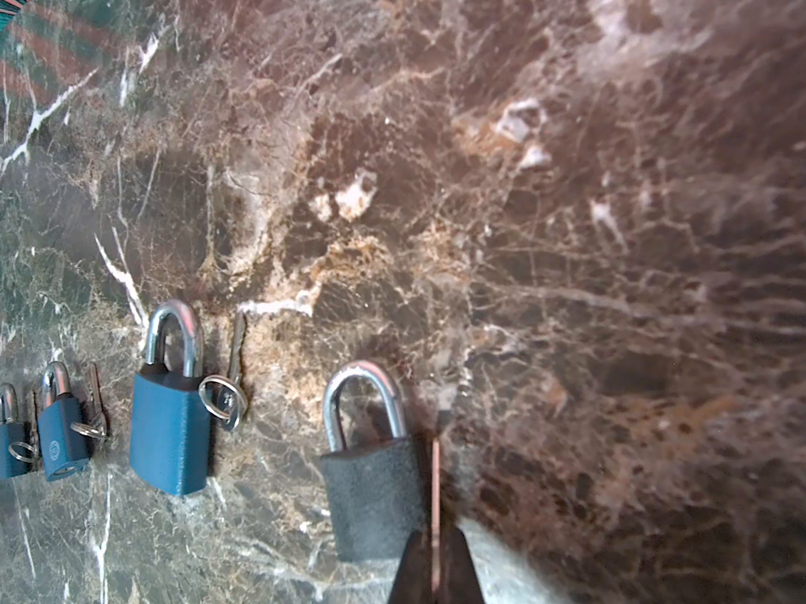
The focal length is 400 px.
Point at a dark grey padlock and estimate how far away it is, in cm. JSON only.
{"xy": [374, 475], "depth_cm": 10.4}
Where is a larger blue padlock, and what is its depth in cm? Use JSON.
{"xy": [167, 413], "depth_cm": 15.6}
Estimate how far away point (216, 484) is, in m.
0.165
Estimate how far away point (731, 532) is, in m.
0.077
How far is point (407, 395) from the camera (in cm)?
11.6
